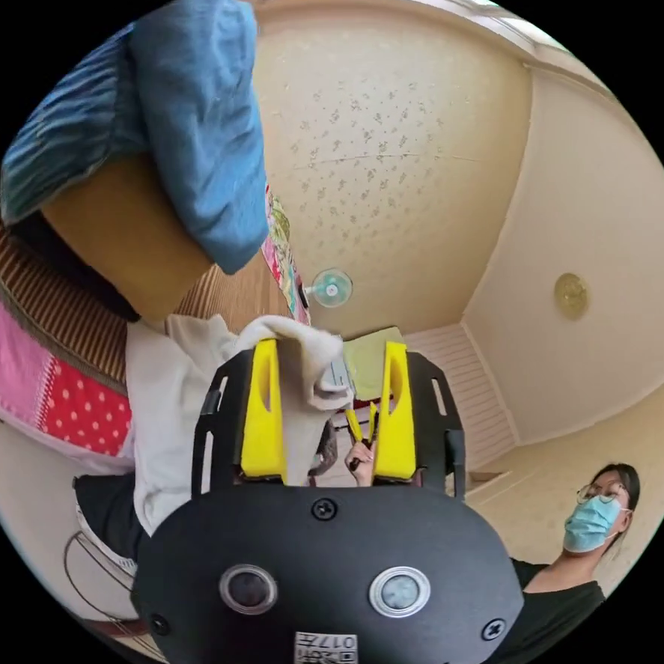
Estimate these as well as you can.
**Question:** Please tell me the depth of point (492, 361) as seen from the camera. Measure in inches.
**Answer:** I'd say 124.2 inches.

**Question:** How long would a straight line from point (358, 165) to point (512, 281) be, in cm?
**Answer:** approx 264.2 centimeters

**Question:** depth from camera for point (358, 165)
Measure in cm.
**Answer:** About 154.2 centimeters.

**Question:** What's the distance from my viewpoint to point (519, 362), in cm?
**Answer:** Its depth is about 248.3 centimeters.

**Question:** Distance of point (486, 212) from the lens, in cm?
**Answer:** Around 201.0 centimeters.

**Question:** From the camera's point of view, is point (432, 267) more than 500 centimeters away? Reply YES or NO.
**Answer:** NO

